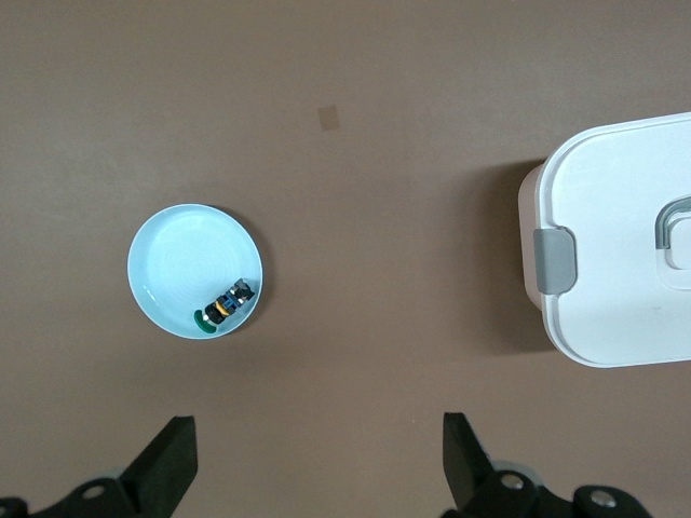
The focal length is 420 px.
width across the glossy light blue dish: 7.3 inches
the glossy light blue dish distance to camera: 22.5 inches
